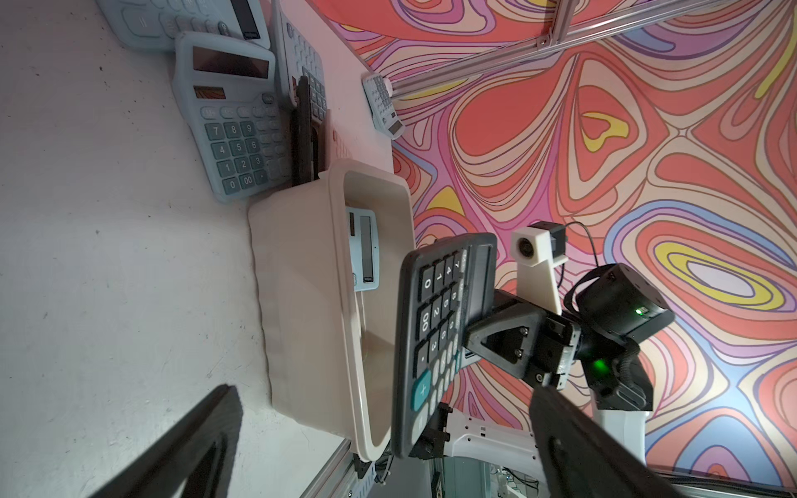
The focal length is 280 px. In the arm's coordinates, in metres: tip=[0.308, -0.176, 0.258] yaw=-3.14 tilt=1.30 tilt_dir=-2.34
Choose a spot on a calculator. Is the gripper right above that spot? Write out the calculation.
Calculator: pixel (222, 84)
Going straight down, the gripper lands at: (53, 371)
Offset right in the image ≈ 0.045 m
Offset up in the image ≈ 0.252 m
Image right, in the arm's axes = (cos(yaw), sin(yaw)) = (cos(-3.14), sin(-3.14)) = (-1.000, -0.002)
Image up, in the arm's axes = (-sin(yaw), cos(yaw)) = (0.002, -1.000)
Move = offset right · image right + offset up · image up = 0.045 · (-1.000, -0.002) + 0.252 · (0.002, -1.000) = (-0.044, -0.252) m
Goal = tip + move = (0.308, -0.176) + (-0.044, -0.252) = (0.264, -0.428) m
Length of the move = √((-0.044)² + (-0.252)²) = 0.256 m
Lined up (within 0.02 m)? 0.256 ≥ 0.02, so no
